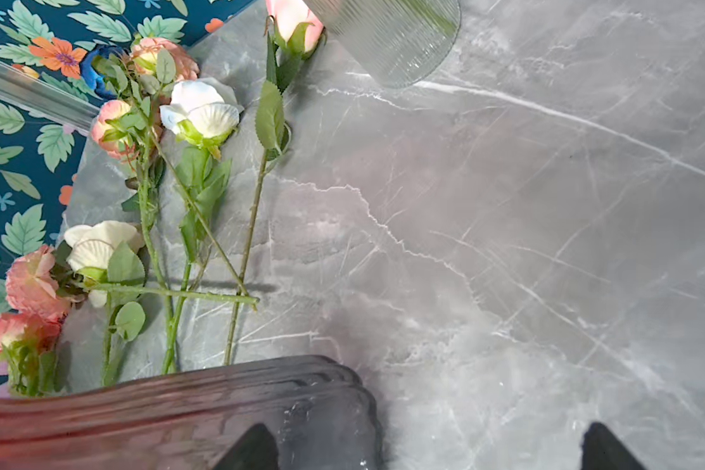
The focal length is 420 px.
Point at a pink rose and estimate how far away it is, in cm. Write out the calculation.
Position in the image: (34, 296)
Edge pixels: (23, 255), (45, 320)
Size in pixels = sqrt((45 - 23)^2 + (320 - 255)^2) = 69 px
Real size ≈ 7.7 cm
Depth = focal length * real size / size in pixels = 420 * 7.7 / 69 = 46.9 cm
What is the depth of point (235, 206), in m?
0.416
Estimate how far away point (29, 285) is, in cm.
48.3
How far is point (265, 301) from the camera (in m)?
0.351
